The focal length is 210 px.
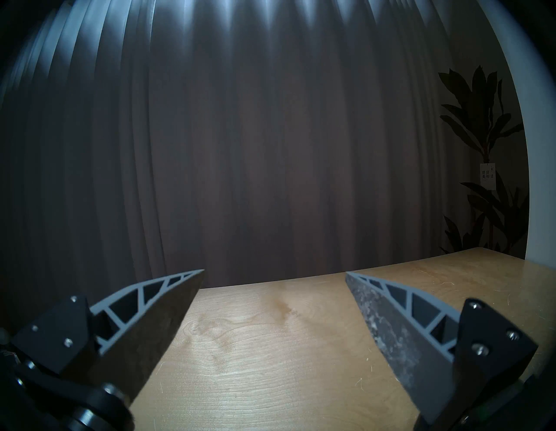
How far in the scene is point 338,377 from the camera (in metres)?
0.261

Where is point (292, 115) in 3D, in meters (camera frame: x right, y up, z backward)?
(0.089, 0.501, -1.040)

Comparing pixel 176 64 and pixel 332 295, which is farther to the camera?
pixel 176 64

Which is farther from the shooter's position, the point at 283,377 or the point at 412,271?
the point at 412,271

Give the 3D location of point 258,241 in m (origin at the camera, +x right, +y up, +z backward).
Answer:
(-0.085, -0.141, -1.109)

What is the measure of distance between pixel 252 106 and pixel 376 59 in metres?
0.719

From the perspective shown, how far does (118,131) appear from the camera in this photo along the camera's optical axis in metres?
1.000

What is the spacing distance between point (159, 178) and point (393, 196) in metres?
1.220

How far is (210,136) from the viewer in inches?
40.47

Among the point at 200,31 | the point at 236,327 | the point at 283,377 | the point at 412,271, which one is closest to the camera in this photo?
the point at 283,377

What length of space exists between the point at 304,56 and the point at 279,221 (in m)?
0.871

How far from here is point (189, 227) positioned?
107.5 centimetres

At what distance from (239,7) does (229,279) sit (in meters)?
1.504

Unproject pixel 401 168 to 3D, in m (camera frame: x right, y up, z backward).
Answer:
(0.676, 0.245, -1.070)

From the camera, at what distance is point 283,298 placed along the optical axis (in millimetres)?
493

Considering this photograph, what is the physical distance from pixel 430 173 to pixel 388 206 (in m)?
0.321

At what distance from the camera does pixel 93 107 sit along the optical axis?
3.198ft

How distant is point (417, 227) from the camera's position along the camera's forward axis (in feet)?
3.615

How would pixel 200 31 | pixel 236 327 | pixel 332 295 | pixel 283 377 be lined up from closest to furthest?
pixel 283 377 → pixel 236 327 → pixel 332 295 → pixel 200 31

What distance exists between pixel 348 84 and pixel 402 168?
0.525 meters

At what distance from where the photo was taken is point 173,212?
1051 mm

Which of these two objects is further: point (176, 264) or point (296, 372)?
point (176, 264)

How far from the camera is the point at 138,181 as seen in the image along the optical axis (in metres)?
1.002
